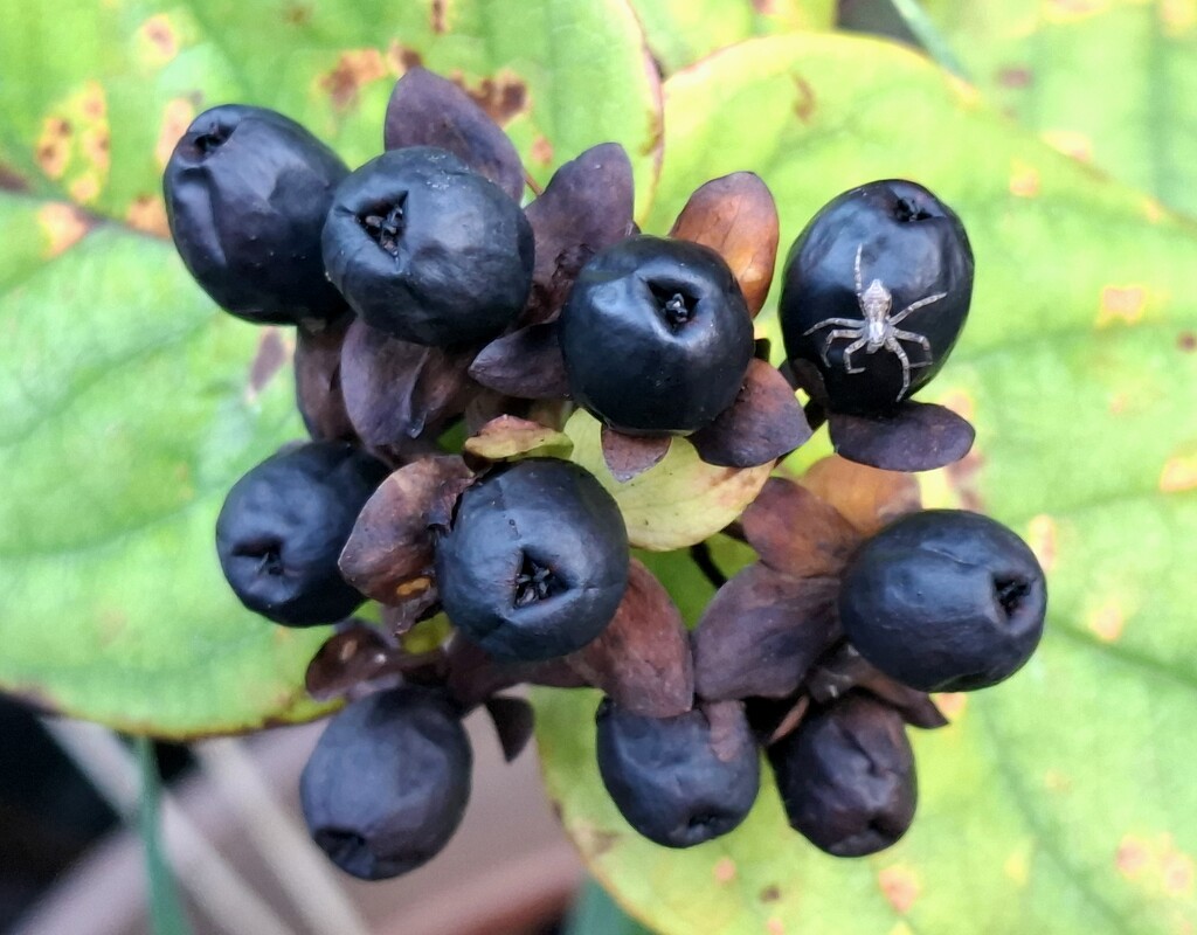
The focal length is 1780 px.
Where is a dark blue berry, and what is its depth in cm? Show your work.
Position in the image: (254, 212)
Opposite edges: (222, 106), (288, 323)
Apparent size = sqrt((288 - 222)^2 + (323 - 106)^2) = 227 px
Physical size ≈ 1.1 cm
Distance = focal length * physical size / apparent size = 1780 * 1.1 / 227 = 8.6 cm
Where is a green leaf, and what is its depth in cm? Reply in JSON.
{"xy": [668, 491], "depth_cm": 8.8}
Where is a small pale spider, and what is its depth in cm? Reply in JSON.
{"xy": [877, 329], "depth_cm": 7.9}
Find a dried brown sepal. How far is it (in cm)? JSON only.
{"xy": [579, 222], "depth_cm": 8.5}
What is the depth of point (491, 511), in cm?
7.7
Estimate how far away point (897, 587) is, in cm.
8.3
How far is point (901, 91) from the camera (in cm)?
11.2
